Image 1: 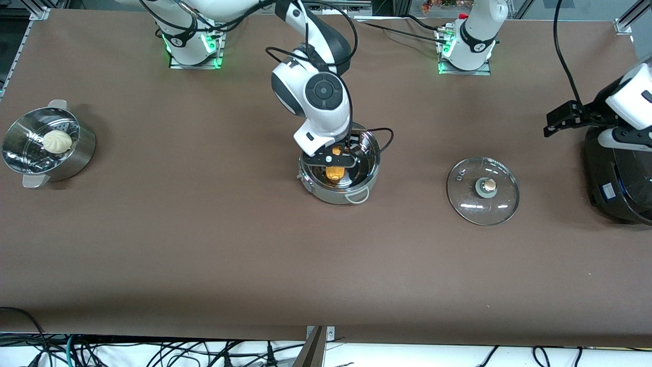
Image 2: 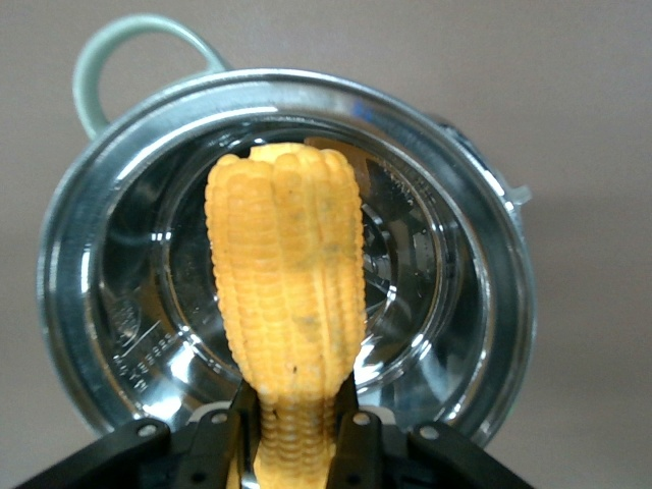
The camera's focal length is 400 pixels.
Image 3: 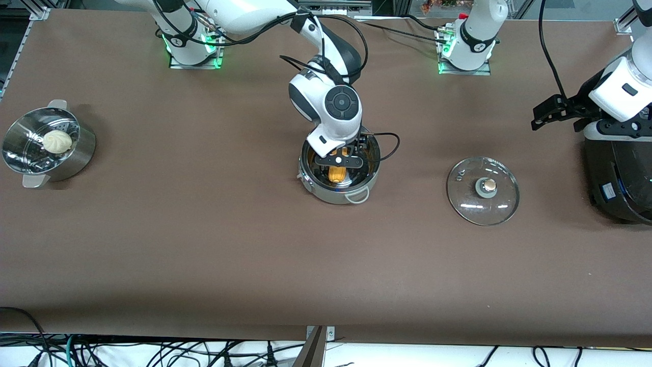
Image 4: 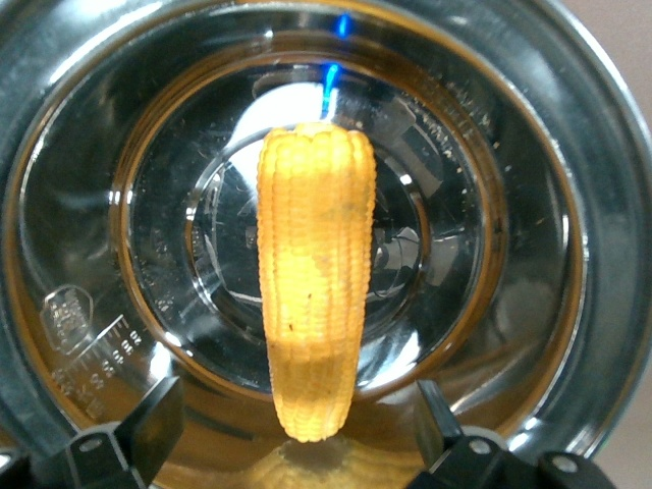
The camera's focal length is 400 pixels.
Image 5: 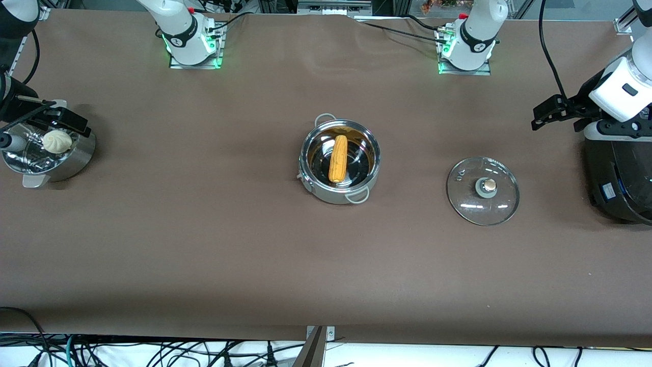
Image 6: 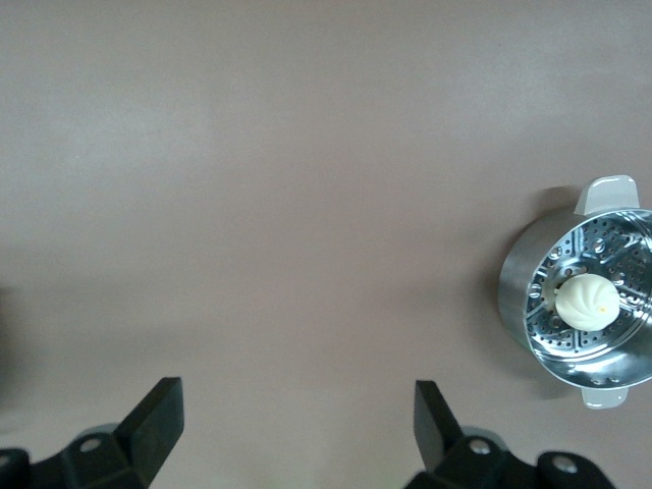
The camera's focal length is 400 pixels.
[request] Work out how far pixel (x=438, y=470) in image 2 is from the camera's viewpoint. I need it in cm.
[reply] 9.8 cm
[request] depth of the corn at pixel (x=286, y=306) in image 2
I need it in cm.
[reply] 11.9 cm
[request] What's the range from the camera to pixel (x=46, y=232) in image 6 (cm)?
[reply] 52.4 cm
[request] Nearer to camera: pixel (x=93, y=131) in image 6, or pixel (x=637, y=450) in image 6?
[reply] Pixel (x=93, y=131) in image 6
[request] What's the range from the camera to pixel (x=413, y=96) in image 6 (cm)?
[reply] 50.1 cm
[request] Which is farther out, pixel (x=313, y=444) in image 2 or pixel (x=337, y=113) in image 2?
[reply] Pixel (x=337, y=113) in image 2
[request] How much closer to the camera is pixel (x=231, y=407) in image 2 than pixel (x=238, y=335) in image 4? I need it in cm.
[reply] 10.6 cm
